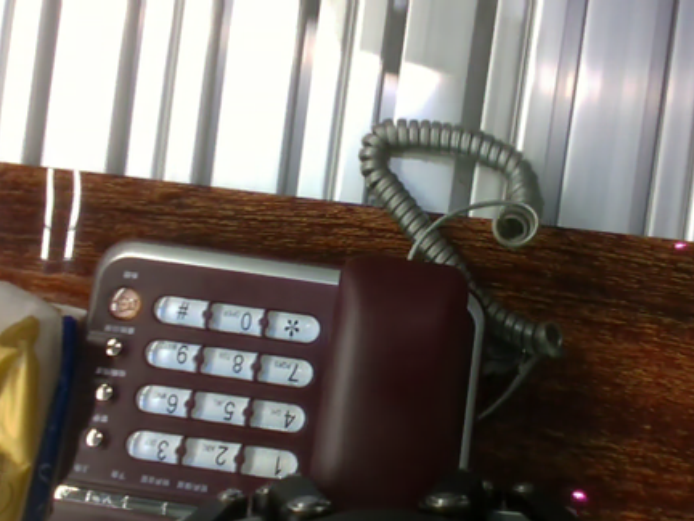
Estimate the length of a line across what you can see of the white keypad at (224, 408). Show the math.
Real size ≈ 2.0 cm
Edges: (195, 404), (242, 411)
Apparent size = √((242 - 195)² + (411 - 404)²) = 48 px
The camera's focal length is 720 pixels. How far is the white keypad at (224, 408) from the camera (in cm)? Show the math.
Depth = focal length · real size / apparent size = 720 · 2.0 / 48 = 30.0 cm
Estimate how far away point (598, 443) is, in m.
0.321
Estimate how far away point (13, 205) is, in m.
0.336
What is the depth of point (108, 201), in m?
0.333
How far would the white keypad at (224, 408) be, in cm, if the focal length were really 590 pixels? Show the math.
Depth = focal length · real size / apparent size = 590 · 2.0 / 48 = 24.6 cm
